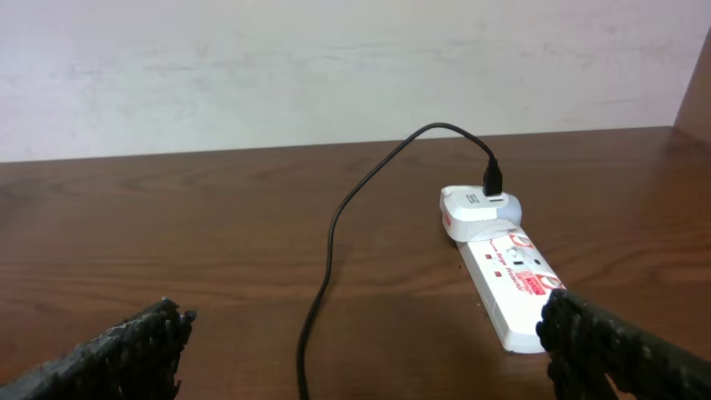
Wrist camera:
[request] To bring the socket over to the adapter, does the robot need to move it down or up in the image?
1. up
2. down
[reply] 1
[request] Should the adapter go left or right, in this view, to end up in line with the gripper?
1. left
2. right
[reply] 1
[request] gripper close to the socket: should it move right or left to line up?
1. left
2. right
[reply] 2
